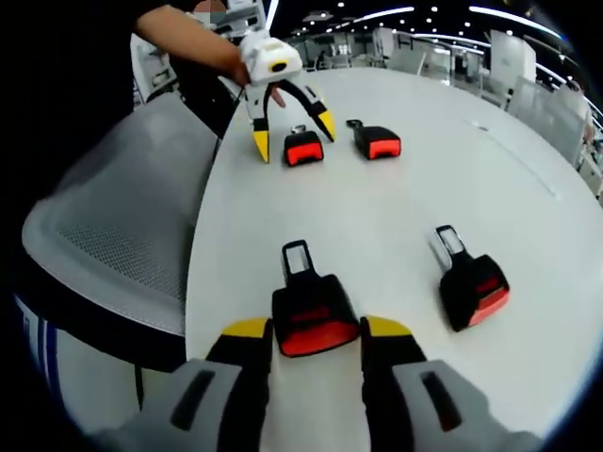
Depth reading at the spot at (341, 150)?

269mm

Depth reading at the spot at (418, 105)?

398mm

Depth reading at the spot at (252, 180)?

255mm

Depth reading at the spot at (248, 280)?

159mm

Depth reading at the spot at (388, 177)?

213mm

